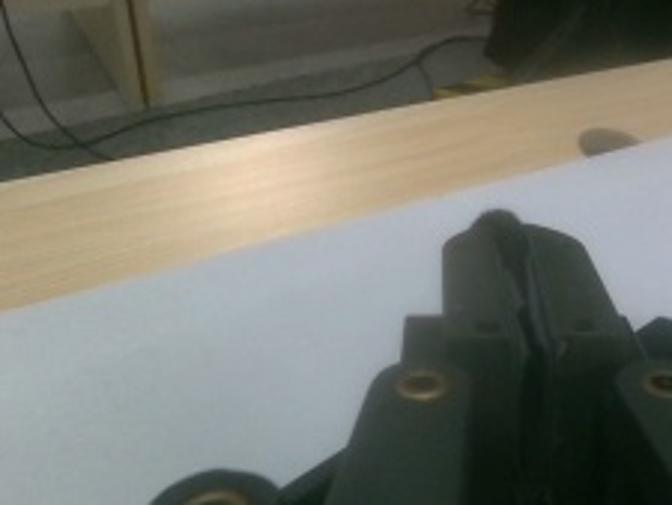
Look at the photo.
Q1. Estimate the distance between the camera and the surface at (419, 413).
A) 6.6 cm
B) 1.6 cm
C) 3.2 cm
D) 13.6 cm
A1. A)

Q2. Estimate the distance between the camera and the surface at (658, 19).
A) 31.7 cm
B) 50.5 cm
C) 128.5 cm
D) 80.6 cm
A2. C)

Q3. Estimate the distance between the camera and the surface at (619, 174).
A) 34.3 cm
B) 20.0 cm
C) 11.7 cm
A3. A)

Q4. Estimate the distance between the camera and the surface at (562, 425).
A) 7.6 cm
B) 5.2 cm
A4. A)

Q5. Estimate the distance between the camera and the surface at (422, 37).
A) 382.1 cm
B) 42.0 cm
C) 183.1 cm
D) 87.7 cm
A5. C)

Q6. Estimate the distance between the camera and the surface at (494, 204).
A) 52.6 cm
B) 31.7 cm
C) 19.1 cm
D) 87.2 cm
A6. B)

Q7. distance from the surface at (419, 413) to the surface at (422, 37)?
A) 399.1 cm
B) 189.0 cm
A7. B)

